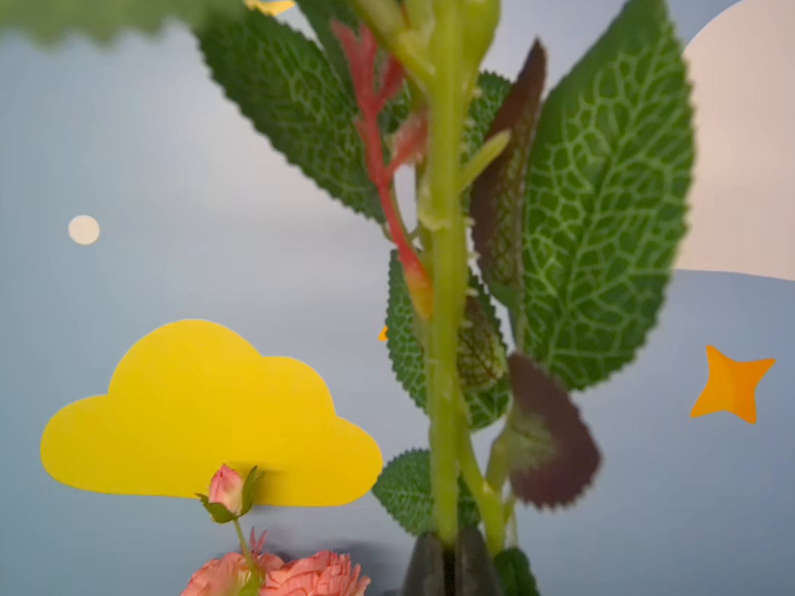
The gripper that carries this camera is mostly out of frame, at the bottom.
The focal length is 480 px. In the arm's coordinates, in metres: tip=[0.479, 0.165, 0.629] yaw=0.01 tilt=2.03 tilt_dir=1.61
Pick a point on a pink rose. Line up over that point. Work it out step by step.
Pink rose: pixel (226, 485)
Spot straight below the gripper: (463, 573)
Gap right in the image: about -0.144 m
Gap up in the image: about 0.228 m
Image right, in the arm's axes = (cos(yaw), sin(yaw)) = (cos(0.01), sin(0.01)) = (1.000, 0.010)
Image up, in the arm's axes = (-sin(yaw), cos(yaw)) = (-0.010, 1.000)
Move = gap right * image right + gap up * image up = -0.144 * (1.000, 0.010) + 0.228 * (-0.010, 1.000) = (-0.146, 0.227) m
New position = tip + move = (0.479, 0.165) + (-0.146, 0.227) = (0.333, 0.392) m
Distance to move = sqrt((-0.146)^2 + 0.227^2) = 0.270 m
Lined up before moving (within 0.02 m)? 0.270 >= 0.02, so no
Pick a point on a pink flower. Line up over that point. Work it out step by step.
Pink flower: pixel (312, 592)
Spot straight below the gripper: (463, 573)
Gap right in the image: about -0.074 m
Gap up in the image: about 0.195 m (as if seen from straight overhead; perspective puts the point's pixel below the landing spot)
Image right, in the arm's axes = (cos(yaw), sin(yaw)) = (cos(0.01), sin(0.01)) = (1.000, 0.010)
Image up, in the arm's axes = (-sin(yaw), cos(yaw)) = (-0.010, 1.000)
Move = gap right * image right + gap up * image up = -0.074 * (1.000, 0.010) + 0.195 * (-0.010, 1.000) = (-0.076, 0.194) m
New position = tip + move = (0.479, 0.165) + (-0.076, 0.194) = (0.403, 0.359) m
Distance to move = sqrt((-0.076)^2 + 0.194^2) = 0.208 m
Lined up before moving (within 0.02 m)? 0.208 >= 0.02, so no
